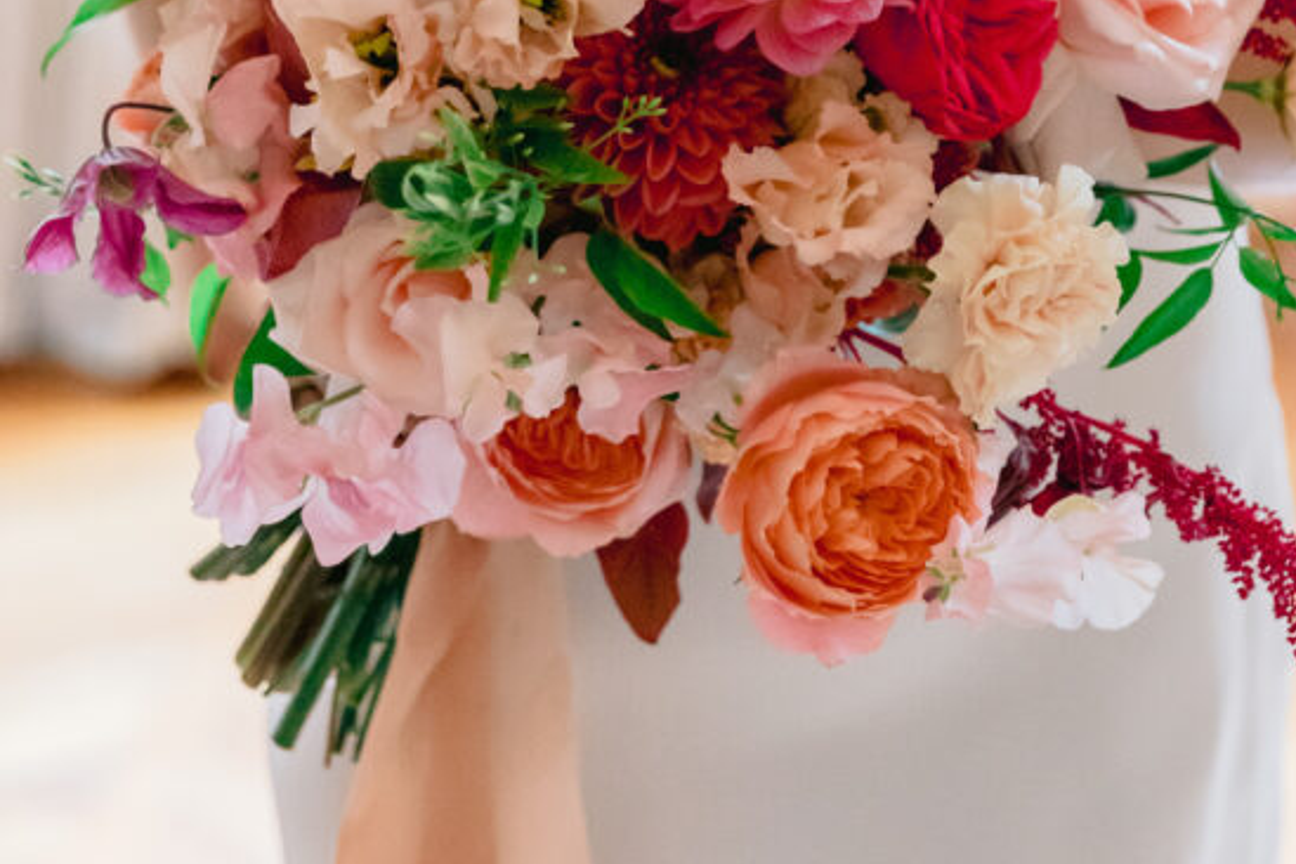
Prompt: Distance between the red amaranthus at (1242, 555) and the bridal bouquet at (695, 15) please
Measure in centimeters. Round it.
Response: About 21 centimeters, straight-line.

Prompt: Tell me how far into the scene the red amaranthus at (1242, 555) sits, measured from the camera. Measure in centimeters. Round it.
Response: 101 centimeters, roughly.

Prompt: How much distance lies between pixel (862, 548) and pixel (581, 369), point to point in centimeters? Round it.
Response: I get 10 centimeters.

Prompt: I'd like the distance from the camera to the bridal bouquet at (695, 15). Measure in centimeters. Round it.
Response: It's 100 centimeters away.

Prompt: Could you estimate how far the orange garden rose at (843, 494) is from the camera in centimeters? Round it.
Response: Maybe 100 centimeters.

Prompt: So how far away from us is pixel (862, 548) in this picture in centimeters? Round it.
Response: Its depth is about 100 centimeters.

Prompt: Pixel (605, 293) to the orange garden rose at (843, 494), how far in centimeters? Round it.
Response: I'd say 9 centimeters.

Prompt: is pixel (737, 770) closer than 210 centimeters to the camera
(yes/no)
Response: yes

